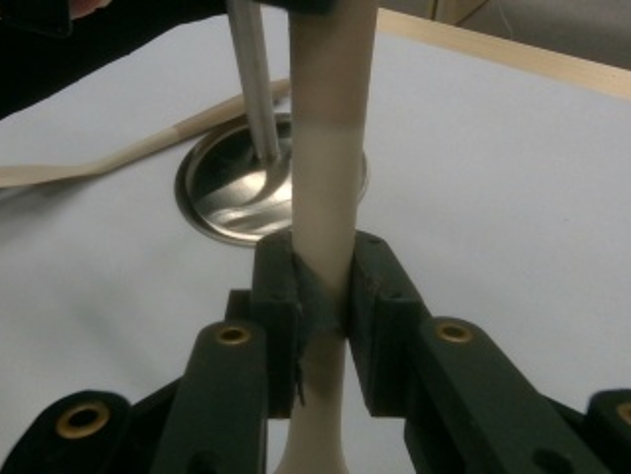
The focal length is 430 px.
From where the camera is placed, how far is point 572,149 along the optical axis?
0.333 m

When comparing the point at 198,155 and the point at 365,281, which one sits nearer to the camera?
the point at 365,281

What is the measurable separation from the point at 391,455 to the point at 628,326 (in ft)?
0.481

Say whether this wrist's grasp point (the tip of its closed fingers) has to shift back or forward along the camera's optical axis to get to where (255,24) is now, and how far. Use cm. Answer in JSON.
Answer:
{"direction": "forward", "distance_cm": 12.4}

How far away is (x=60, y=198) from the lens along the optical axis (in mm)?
311

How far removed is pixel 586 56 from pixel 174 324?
1811mm

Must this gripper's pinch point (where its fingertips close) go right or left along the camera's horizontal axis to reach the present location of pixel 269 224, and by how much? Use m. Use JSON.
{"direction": "left", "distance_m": 0.030}

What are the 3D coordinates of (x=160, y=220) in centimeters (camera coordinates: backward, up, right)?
(-29.6, 1.2, -11.0)

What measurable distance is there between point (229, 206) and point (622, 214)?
0.843ft

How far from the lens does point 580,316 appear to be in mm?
246

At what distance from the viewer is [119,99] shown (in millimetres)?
392

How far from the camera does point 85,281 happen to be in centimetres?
26.4

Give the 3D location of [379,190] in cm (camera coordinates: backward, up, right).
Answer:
(-31.0, 3.3, 4.5)

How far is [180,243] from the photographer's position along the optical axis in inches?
11.11

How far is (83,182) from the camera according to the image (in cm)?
32.2

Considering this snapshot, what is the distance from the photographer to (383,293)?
0.079 meters

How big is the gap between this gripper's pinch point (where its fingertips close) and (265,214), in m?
0.185

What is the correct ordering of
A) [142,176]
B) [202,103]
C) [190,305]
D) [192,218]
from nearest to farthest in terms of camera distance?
[190,305], [192,218], [142,176], [202,103]

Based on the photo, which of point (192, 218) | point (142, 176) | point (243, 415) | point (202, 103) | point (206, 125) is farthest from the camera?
point (202, 103)

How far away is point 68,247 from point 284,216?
152mm

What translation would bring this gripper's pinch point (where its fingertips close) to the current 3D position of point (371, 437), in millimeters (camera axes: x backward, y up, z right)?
(-95, -87, 28)

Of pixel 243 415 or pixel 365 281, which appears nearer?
pixel 243 415

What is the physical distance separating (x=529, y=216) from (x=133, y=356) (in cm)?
26.2

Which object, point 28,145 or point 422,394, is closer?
point 422,394

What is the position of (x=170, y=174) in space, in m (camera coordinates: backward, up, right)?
(-0.325, 0.048, -0.113)

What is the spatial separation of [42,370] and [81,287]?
0.055 m

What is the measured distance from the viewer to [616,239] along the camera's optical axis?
0.917 feet
